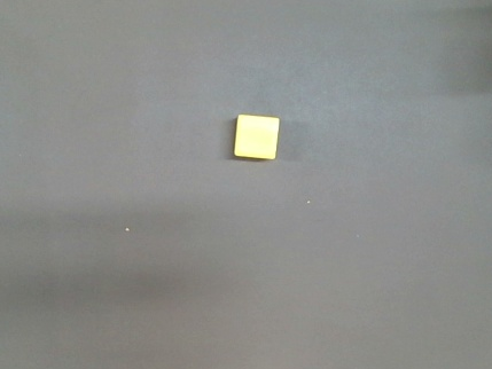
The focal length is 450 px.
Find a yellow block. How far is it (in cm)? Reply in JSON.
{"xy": [255, 142], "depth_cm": 53.8}
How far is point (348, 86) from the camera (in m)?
0.56
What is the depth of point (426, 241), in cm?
59.9
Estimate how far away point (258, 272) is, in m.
0.61
